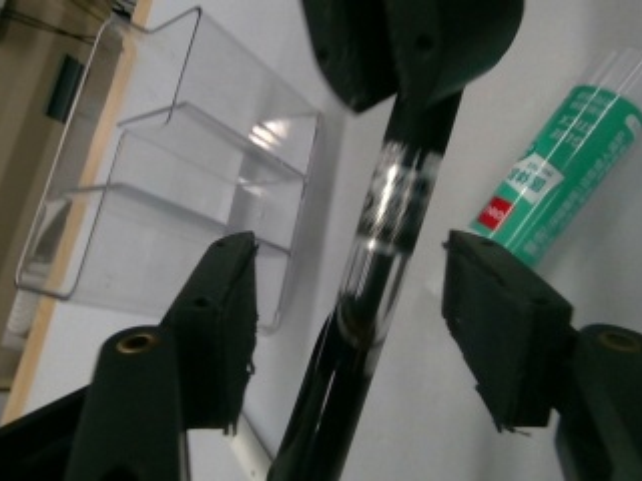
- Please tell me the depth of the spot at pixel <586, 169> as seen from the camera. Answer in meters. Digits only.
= 0.135
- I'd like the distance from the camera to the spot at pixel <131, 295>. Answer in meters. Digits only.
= 0.155
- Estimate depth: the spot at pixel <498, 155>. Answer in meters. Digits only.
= 0.175
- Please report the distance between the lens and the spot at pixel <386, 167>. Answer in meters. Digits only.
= 0.081
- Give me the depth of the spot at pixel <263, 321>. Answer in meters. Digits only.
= 0.223
